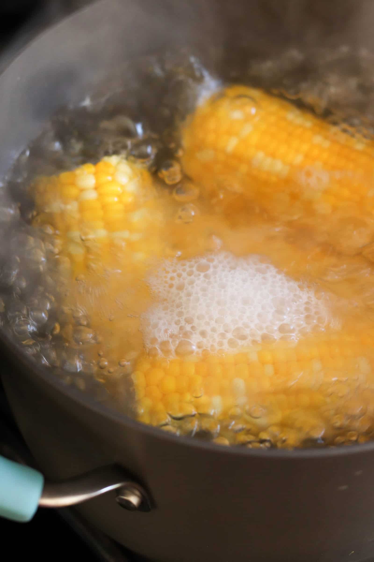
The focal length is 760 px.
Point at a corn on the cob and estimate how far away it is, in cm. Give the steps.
Location: (100, 213)
Opposite edges: (34, 198), (157, 226)
Span in the image = sqrt((157 - 34)^2 + (226 - 198)^2) = 126 px
Actual span: about 4.8 cm
Distance = focal length * actual span / span in the image = 760 * 4.8 / 126 = 29.0 cm
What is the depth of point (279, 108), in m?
0.322
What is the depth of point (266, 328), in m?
0.262
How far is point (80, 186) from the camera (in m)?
0.287
